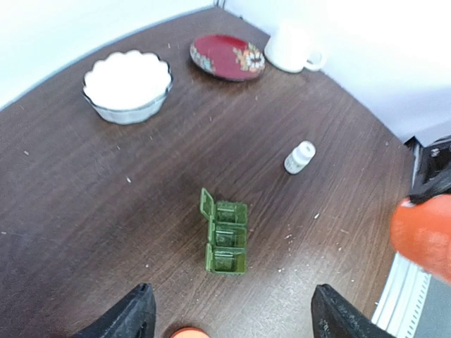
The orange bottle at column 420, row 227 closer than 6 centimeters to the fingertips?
no
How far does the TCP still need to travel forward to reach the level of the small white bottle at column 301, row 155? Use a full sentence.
Ignoring sideways offset, the small white bottle at column 301, row 155 is ahead of the fingertips along the tool axis by 24.8 centimeters.
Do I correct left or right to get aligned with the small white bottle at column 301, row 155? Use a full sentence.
With the gripper as reference, the small white bottle at column 301, row 155 sits to the right.
